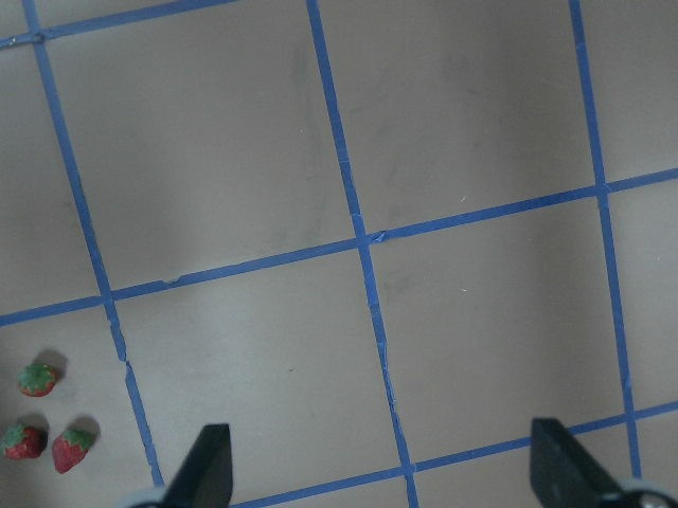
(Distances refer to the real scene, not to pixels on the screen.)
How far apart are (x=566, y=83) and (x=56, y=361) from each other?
0.530 meters

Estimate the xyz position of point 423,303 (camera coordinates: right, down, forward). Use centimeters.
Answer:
(7.8, 4.5, 46.3)

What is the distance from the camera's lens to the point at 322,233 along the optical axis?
450 millimetres

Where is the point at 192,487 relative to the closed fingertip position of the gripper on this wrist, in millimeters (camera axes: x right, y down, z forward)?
(-46, -5, -49)

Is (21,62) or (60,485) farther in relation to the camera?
(60,485)

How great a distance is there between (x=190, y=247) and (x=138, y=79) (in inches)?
5.94

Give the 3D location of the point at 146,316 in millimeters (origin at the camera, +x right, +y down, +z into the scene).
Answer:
(-177, 56, 450)

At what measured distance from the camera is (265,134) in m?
0.436

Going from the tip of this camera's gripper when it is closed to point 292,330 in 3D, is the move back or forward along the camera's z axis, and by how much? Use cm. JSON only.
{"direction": "forward", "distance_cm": 29.9}

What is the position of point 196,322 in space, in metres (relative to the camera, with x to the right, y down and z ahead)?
(-0.133, 0.061, 0.453)

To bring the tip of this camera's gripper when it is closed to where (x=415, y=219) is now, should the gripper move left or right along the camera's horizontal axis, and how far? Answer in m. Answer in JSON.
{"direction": "right", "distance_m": 0.057}

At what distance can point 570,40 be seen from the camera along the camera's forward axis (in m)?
0.439

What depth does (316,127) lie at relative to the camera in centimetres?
43.7

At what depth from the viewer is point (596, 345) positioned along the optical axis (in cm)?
47.8

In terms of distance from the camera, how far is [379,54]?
0.432m

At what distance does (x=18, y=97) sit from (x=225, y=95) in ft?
0.578

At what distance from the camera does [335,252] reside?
0.453 m

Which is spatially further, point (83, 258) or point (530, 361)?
point (530, 361)

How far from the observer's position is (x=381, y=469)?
48.2cm

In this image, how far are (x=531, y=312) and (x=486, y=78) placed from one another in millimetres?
222

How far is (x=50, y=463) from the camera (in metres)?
0.463

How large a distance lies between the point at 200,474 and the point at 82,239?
383 mm

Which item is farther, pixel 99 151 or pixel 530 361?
pixel 530 361

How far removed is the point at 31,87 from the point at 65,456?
32.4 centimetres

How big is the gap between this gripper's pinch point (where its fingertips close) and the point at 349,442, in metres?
0.340
